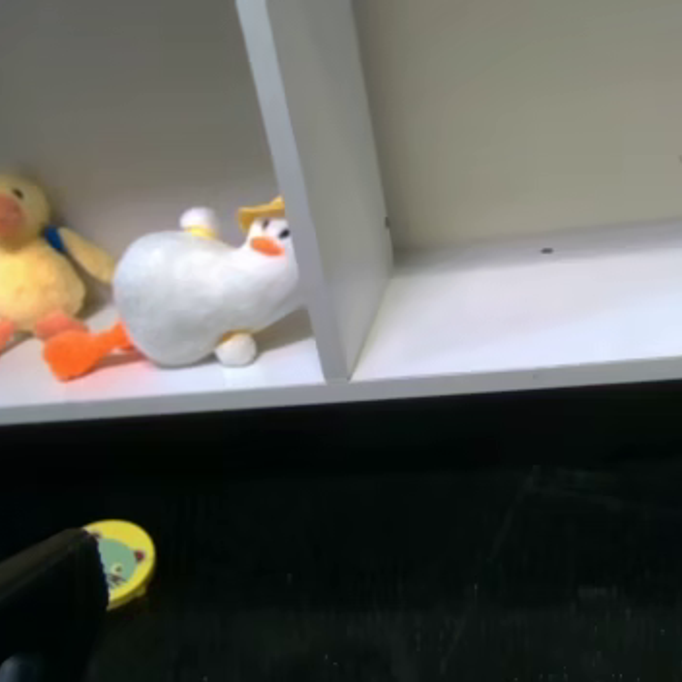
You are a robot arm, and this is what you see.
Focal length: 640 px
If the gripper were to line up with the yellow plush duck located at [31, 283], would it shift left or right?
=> left
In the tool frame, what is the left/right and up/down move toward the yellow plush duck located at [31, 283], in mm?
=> left by 258 mm; down by 86 mm
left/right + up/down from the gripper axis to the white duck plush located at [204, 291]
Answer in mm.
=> left by 113 mm; down by 58 mm
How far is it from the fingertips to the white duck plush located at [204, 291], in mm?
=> 274 mm
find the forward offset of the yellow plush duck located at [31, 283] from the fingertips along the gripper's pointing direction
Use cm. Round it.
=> 32 cm
